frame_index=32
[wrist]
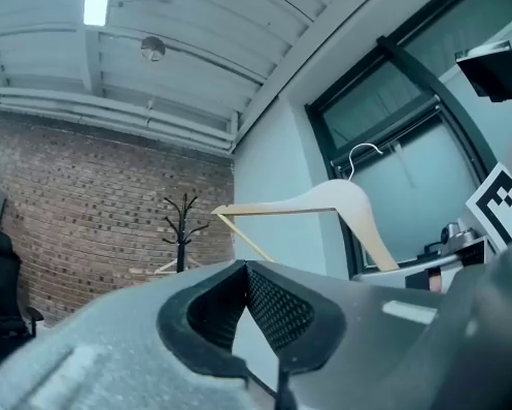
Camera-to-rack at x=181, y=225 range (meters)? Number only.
1.08
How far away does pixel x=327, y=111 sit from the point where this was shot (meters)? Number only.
1.29
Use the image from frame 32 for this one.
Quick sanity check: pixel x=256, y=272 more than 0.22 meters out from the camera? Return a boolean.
False
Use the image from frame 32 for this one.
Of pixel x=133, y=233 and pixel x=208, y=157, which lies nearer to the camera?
pixel x=133, y=233
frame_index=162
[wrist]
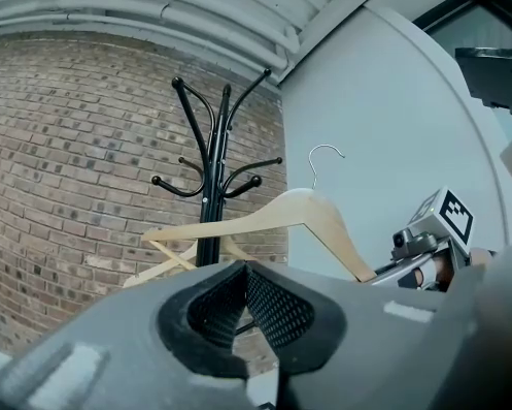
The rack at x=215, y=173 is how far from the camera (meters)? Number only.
0.34
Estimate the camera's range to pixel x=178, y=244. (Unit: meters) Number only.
0.64
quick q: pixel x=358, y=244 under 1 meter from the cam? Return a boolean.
True
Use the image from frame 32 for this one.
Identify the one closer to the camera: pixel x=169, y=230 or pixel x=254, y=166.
pixel x=169, y=230
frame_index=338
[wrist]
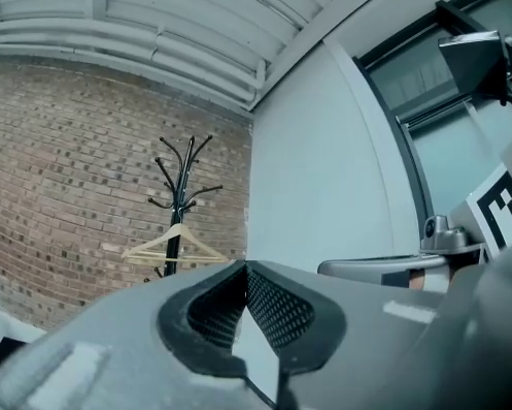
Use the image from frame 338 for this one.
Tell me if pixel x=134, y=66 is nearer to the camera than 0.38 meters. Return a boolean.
False
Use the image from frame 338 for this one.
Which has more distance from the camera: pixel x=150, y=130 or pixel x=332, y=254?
pixel x=150, y=130
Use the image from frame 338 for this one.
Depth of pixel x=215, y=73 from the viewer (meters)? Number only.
1.01
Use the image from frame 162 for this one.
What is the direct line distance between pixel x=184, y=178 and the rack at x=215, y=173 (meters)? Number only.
0.44
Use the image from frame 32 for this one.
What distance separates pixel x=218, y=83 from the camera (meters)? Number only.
1.29
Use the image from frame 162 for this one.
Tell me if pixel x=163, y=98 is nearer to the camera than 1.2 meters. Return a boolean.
True
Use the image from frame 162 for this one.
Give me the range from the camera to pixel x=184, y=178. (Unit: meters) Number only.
0.69
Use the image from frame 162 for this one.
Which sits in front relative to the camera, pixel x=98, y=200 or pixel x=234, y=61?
pixel x=98, y=200
